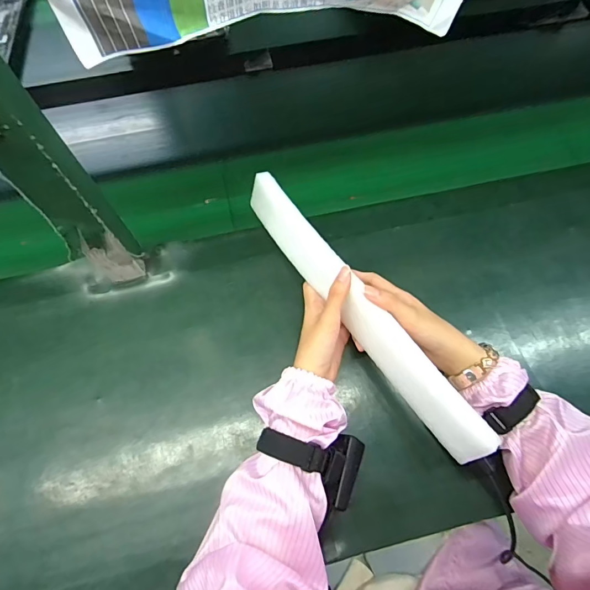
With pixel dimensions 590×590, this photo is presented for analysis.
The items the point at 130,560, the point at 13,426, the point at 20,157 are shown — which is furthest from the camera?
the point at 13,426

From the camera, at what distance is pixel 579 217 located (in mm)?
534

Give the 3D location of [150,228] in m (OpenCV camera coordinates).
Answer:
(-0.197, -0.091, 0.544)

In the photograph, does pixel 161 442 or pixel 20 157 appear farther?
pixel 161 442

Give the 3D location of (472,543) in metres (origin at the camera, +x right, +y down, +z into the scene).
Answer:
(0.236, 0.331, 0.532)

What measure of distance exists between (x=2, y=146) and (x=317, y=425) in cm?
34.0

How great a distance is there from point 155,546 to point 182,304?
25.9 centimetres

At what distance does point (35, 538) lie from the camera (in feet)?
1.35

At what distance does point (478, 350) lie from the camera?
41.9 centimetres

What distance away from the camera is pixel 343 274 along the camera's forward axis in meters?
0.41

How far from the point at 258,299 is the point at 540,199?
41.6 centimetres

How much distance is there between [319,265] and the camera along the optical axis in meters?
0.45

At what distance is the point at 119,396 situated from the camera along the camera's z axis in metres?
0.46

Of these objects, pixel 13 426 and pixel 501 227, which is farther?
pixel 501 227

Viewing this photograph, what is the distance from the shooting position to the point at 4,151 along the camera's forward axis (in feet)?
0.96

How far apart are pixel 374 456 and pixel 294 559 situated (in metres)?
0.14

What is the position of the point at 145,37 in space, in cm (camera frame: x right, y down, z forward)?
(-10.4, -17.7, 27.6)

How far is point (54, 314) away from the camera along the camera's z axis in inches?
19.24

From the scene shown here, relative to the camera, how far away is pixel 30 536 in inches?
16.18

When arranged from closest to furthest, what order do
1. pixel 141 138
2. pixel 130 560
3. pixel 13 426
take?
pixel 130 560 → pixel 13 426 → pixel 141 138

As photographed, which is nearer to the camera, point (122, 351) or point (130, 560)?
point (130, 560)

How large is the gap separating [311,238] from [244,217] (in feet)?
0.47

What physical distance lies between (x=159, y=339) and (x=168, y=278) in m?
0.08
